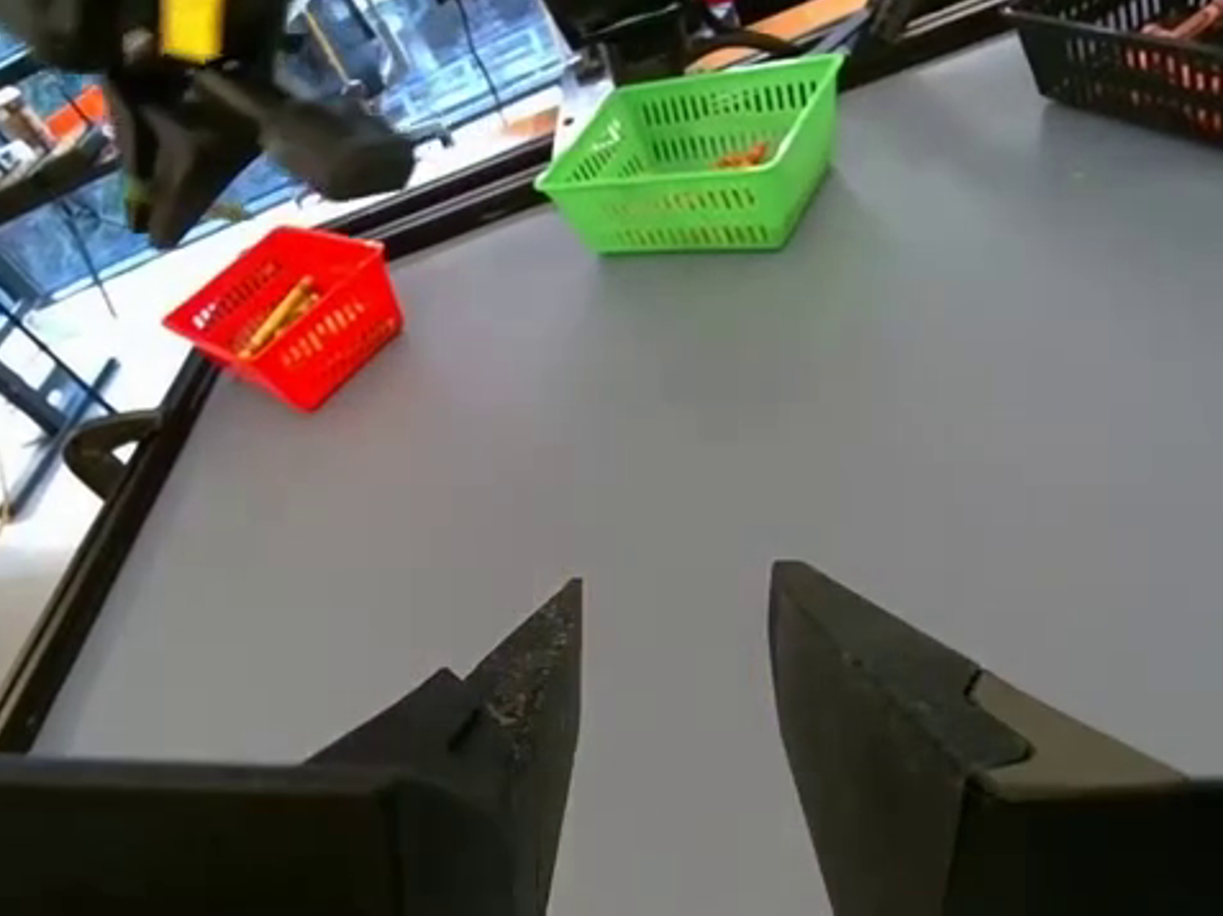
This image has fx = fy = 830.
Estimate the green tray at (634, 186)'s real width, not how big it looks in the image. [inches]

~6.4 inches

